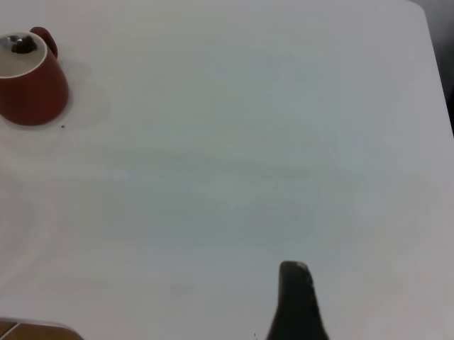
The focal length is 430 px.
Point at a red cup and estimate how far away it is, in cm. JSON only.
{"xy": [33, 84], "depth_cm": 50.1}
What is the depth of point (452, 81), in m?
0.931
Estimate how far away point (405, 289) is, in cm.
47.2
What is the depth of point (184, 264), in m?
0.478
